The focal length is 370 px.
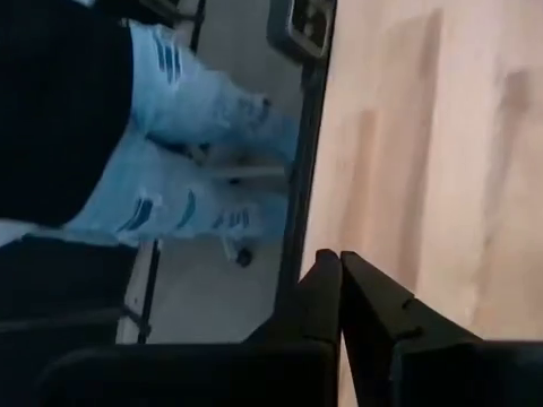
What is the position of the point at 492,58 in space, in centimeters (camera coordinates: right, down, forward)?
(14.3, -9.4, 22.4)

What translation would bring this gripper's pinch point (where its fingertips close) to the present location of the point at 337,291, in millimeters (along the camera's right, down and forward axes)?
(-8, 0, -31)

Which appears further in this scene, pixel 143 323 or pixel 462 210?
pixel 143 323

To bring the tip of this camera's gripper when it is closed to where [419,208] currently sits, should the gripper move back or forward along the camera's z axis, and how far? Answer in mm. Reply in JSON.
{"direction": "forward", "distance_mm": 131}

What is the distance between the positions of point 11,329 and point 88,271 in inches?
13.38

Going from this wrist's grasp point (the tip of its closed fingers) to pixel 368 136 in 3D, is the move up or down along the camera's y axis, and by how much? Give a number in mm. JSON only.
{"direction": "up", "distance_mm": 70}

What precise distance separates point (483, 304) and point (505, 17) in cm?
18.4

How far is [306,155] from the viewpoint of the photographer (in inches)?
12.24

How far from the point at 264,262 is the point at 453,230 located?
3.973 ft

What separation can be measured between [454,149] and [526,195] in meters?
0.052

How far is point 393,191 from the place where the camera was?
0.832 ft

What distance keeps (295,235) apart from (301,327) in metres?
0.242

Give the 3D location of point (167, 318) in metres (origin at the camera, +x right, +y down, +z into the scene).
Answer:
(-0.467, 0.526, 1.736)

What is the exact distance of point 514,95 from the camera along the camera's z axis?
0.693ft

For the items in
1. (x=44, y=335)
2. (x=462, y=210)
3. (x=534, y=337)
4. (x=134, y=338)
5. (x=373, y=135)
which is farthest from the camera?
(x=134, y=338)

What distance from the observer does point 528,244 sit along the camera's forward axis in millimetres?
193

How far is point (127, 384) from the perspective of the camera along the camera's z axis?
0.121 ft

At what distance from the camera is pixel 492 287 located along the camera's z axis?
0.660ft

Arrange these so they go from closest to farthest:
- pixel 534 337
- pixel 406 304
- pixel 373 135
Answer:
pixel 406 304, pixel 534 337, pixel 373 135

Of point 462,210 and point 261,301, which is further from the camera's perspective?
point 261,301

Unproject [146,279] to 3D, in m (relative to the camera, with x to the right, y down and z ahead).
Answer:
(-0.598, 0.370, 1.849)

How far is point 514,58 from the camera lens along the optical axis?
0.215 m

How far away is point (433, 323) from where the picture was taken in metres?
0.062

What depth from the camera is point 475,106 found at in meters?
0.225

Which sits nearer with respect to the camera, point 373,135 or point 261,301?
point 373,135

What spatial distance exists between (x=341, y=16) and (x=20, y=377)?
193.4cm

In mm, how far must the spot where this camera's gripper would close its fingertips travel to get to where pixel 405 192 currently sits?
159
